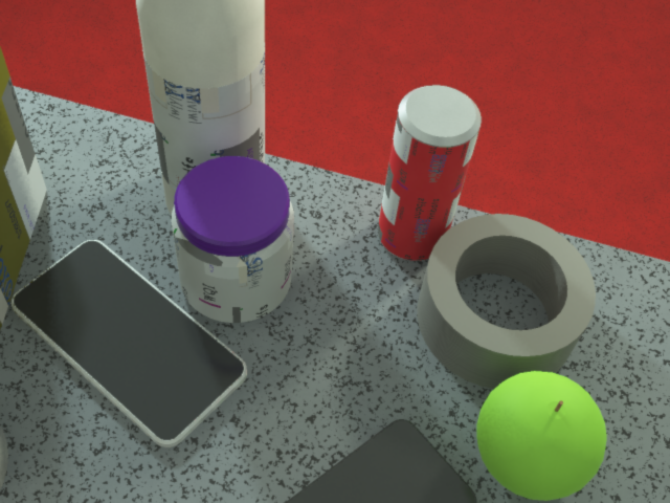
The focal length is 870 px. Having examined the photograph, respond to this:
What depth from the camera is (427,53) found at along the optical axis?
2.02m

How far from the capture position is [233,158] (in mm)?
569

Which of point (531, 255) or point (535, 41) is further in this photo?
point (535, 41)

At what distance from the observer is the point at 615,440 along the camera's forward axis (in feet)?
1.88

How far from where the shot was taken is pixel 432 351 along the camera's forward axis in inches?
23.64

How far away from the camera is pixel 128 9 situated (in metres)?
2.04

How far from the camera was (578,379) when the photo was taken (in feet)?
1.96

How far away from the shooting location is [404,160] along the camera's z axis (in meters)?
0.56

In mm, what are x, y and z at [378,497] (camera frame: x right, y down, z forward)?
(27, 150, 533)

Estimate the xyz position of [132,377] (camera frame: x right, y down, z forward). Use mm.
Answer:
(-132, 82, 568)

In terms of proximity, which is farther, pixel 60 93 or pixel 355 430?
pixel 60 93

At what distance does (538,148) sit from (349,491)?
145.3 centimetres

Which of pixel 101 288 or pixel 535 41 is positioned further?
pixel 535 41

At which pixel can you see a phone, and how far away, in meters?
[130, 342], 0.583 meters

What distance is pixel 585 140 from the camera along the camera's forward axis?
1.89 m

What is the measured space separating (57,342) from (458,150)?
0.29 meters

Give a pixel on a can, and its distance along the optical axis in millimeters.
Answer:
[426, 169], 558 millimeters

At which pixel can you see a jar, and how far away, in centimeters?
(233, 238), 53.2 centimeters

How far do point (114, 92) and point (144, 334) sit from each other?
1.40 meters

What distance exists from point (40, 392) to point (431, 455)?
0.842 ft
